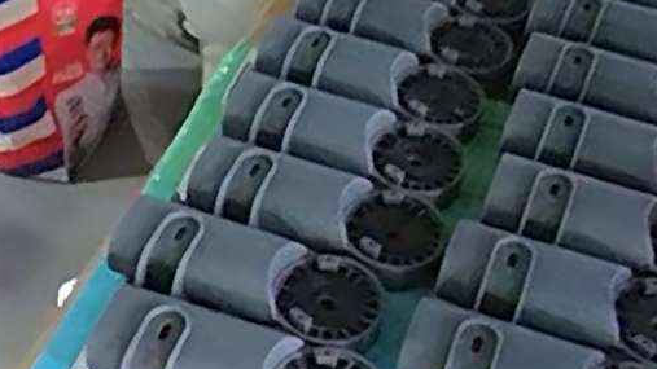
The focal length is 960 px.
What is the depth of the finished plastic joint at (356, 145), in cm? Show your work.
Opposite edges: (226, 97), (461, 173)
Physical size ≈ 16.5 cm
Size in pixels = √((461 - 226)² + (173 - 97)²) = 247 px
Depth = focal length × physical size / size in pixels = 960 × 16.5 / 247 = 64.1 cm
